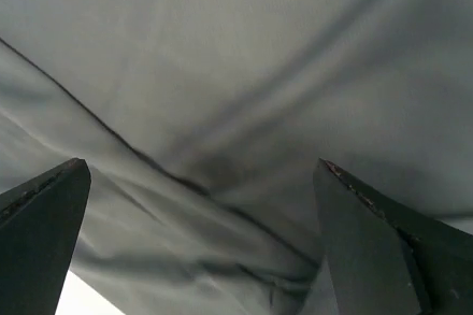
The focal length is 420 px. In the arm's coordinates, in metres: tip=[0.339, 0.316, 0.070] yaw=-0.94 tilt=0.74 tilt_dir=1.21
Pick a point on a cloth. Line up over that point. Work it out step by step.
Cloth: at (198, 26)
Going straight down, the gripper lands at: (257, 130)
Offset right in the image ~ -0.030 m
Offset up in the image ~ 0.045 m
Image right, in the arm's axes = (cos(yaw), sin(yaw)) = (cos(-0.94), sin(-0.94)) = (0.590, -0.808)
Image up, in the arm's axes = (-sin(yaw), cos(yaw)) = (0.808, 0.590)
Move = offset right * image right + offset up * image up = -0.030 * (0.590, -0.808) + 0.045 * (0.808, 0.590) = (0.019, 0.051) m
Target = tip + move = (0.339, 0.316) + (0.019, 0.051) = (0.358, 0.367) m
Distance to move = sqrt(0.019**2 + 0.051**2) = 0.054 m
Lined up before the move (within 0.02 m)? 0.054 >= 0.02, so no
